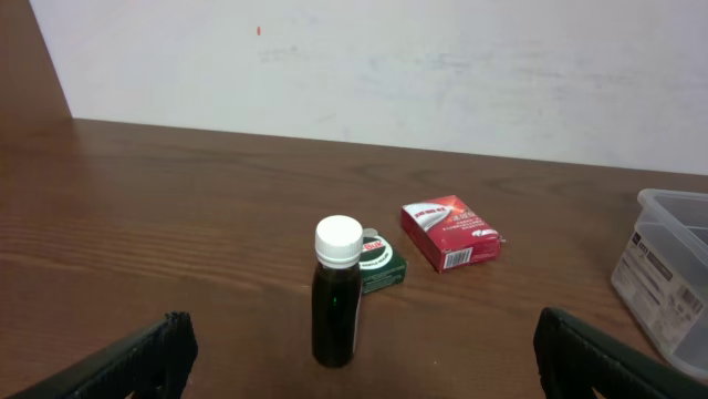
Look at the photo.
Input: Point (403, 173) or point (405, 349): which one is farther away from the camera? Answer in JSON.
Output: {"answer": "point (403, 173)"}
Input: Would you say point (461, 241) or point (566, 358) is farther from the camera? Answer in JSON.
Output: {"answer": "point (461, 241)"}
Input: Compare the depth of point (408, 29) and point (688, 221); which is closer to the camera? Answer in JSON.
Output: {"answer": "point (688, 221)"}
